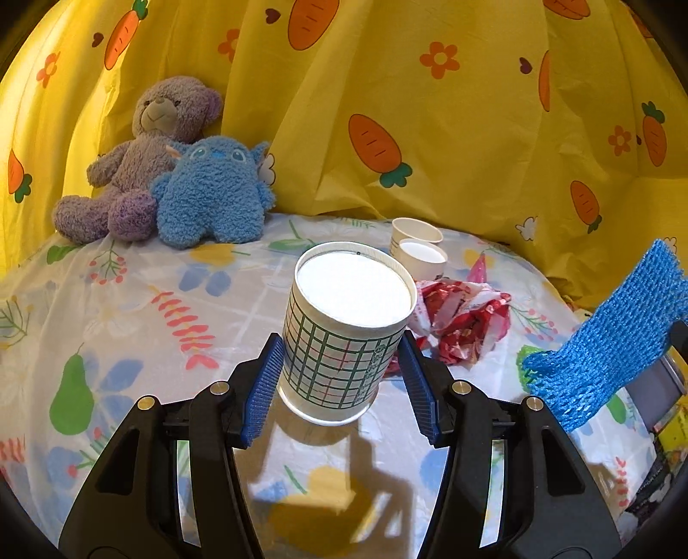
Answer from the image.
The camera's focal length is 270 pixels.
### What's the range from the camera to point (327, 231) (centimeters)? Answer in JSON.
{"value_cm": 42.6}

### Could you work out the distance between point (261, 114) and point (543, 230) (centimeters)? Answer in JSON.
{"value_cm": 63.3}

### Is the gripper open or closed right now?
Partly open, around a cup

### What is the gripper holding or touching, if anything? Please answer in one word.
Cup

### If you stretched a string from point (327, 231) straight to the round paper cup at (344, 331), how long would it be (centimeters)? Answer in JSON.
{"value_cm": 35.0}

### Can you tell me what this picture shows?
A black gripper with blue pads is around a paper cup with a grid pattern, above a floral cloth with two plush toys, more cups, a crumpled red and white wrapper and a blue knitted item, in front of a yellow carrot-print curtain.

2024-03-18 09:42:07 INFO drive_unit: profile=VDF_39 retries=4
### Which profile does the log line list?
VDF_39

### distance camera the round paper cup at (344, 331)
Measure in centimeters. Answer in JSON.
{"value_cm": 8.9}

